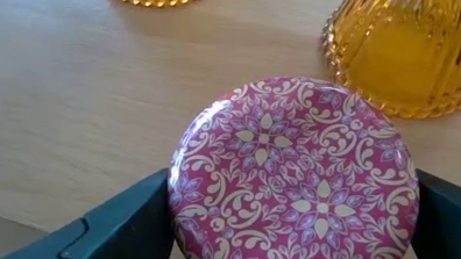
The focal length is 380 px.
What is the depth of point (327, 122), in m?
0.09
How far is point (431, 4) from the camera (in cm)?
12.8
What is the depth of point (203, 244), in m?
0.08
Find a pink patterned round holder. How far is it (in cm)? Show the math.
Location: (292, 182)
Edges: (169, 198), (417, 198)
Apparent size = 417 - 169 = 248 px
True size ≈ 5.5 cm
Distance from the camera = focal length · true size / apparent size = 380 · 5.5 / 248 = 8.4 cm
